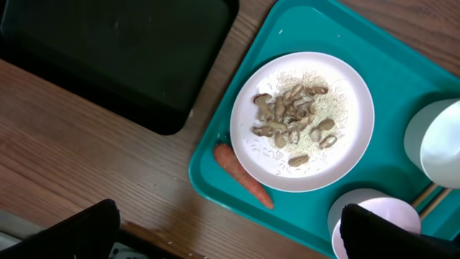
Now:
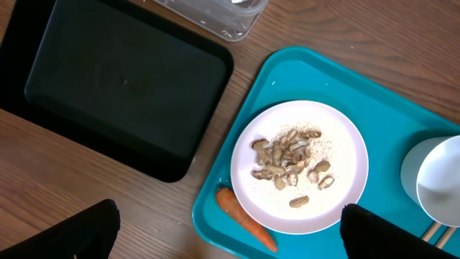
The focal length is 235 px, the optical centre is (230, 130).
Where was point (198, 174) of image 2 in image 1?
[195, 129]
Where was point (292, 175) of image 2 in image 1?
[294, 133]
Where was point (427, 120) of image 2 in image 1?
[441, 81]
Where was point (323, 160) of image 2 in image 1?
[328, 118]
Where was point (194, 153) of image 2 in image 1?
[191, 106]
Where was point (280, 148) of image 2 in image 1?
[283, 104]
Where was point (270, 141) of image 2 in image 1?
[273, 96]
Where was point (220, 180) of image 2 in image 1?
[218, 136]
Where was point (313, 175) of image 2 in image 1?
[315, 133]
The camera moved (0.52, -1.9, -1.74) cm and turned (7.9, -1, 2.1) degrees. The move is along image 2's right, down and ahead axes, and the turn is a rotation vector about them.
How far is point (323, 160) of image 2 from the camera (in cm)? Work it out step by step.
Same point in image 1: (328, 118)
Lens distortion: small
With the camera's turn undone = (328, 118) rotated by (-7.9, 1, -2.1) degrees = (333, 147)
Parallax in y = 147 - 160 = -13 px
Pixels from centre = 147 - 130 = 17 px
Depth = (focal length × move down - pixels from centre × move ahead) / parallax = (235 × (-1.9) - 17 × (-1.74)) / (-13) = (-446.5 - (-29.58)) / (-13) = -416.92 / (-13) = 32.1 cm
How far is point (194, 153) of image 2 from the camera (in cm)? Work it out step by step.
Same point in image 1: (191, 106)
Lens distortion: small
With the camera's turn undone = (191, 106) rotated by (-7.9, 1, -2.1) degrees = (195, 140)
Parallax in y = 140 - 153 = -13 px
Pixels from centre = 140 - 130 = 10 px
Depth = (focal length × move down - pixels from centre × move ahead) / parallax = (235 × (-1.9) - 10 × (-1.74)) / (-13) = (-446.5 - (-17.4)) / (-13) = -429.1 / (-13) = 33.0 cm
